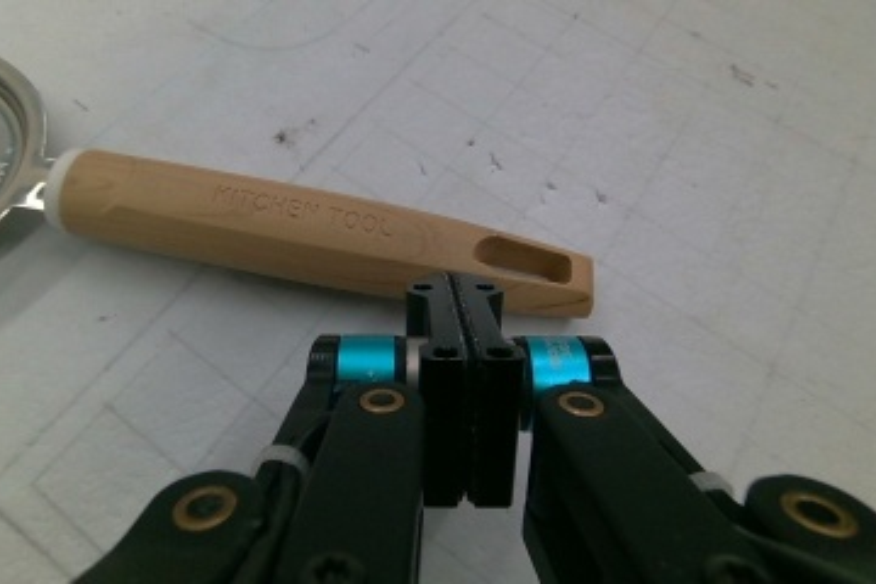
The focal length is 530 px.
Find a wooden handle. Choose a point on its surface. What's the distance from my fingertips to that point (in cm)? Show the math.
Where the fingertips would meet: pixel (444, 327), depth: about 11.4 cm
Wooden handle: pixel (322, 237), depth: about 11.3 cm
Forward = object depth - fingertip depth = 11.3 - 11.4 = -0.1 cm
Right of the fingertips: about -2.6 cm
Down from the fingertips: about -1.9 cm
Total distance = sqrt(forward^2 + right^2 + down^2) = sqrt((-0.1)^2 + (-2.6)^2 + (-1.9)^2) = 3.2 cm
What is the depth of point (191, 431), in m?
0.11
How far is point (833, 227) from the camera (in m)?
0.14
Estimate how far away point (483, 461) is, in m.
0.07
